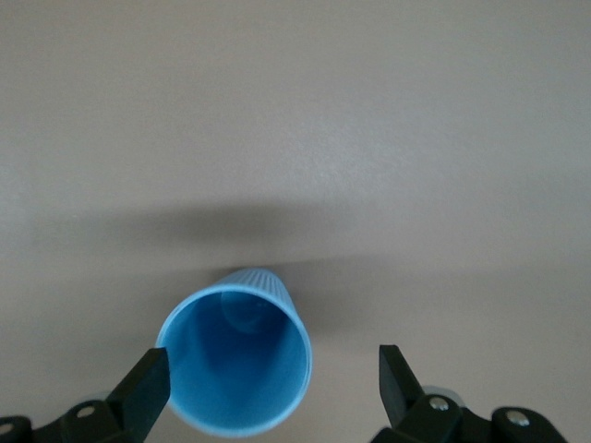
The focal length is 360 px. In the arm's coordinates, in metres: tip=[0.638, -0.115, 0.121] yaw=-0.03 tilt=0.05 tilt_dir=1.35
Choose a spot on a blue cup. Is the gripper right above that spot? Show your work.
Blue cup: pixel (235, 339)
Spot straight below the gripper: (281, 288)
Error right in the image ≈ -0.035 m
Error up in the image ≈ -0.032 m
Image right, in the arm's axes = (cos(yaw), sin(yaw)) = (cos(-0.03), sin(-0.03)) = (1.000, -0.030)
Image up, in the arm's axes = (-sin(yaw), cos(yaw)) = (0.030, 1.000)
Move = error right × image right + error up × image up = -0.035 × (1.000, -0.030) + (-0.032) × (0.030, 1.000) = (-0.036, -0.031) m
New position = tip + move = (0.638, -0.115) + (-0.036, -0.031) = (0.602, -0.146) m
Length of the move = √((-0.036)² + (-0.031)²) = 0.048 m
Lined up (within 0.02 m)? 0.048 ≥ 0.02, so no
